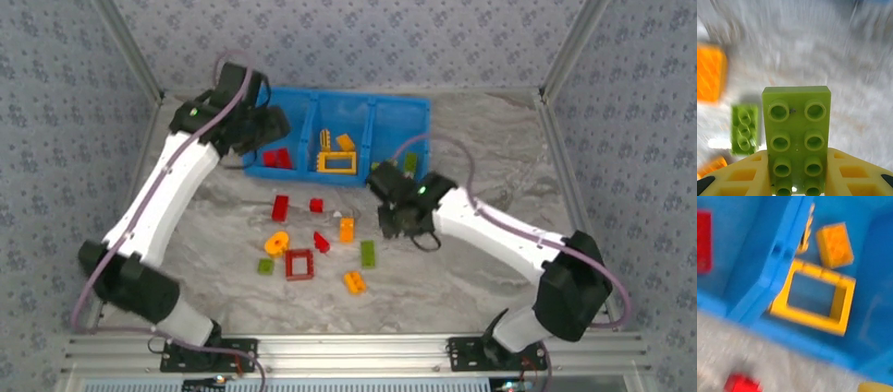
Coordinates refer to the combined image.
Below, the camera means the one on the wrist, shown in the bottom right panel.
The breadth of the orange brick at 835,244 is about 4 cm.
